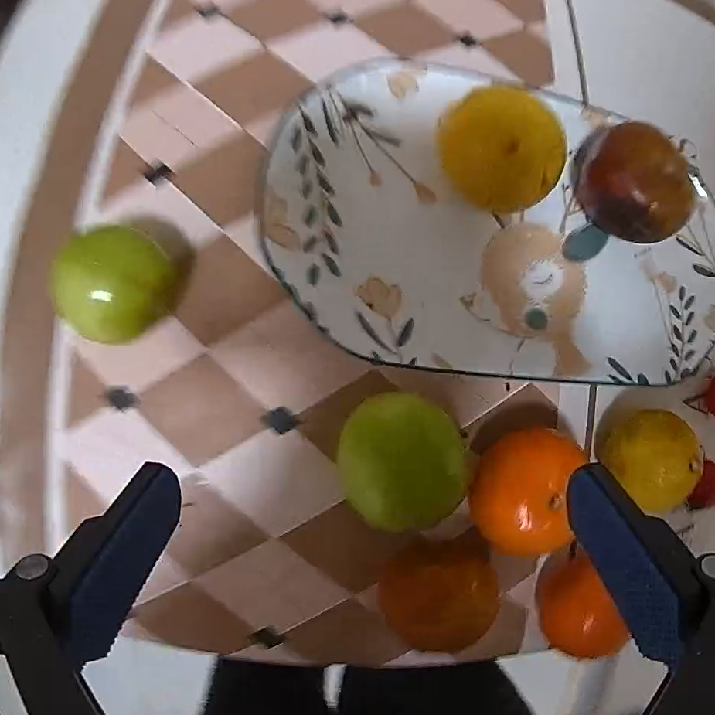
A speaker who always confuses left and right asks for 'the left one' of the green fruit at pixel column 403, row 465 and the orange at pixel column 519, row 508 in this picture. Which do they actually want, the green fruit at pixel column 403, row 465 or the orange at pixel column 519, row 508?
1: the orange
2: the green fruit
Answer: 1: the orange
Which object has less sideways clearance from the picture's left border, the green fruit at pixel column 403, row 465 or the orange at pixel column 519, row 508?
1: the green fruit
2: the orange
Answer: 1: the green fruit
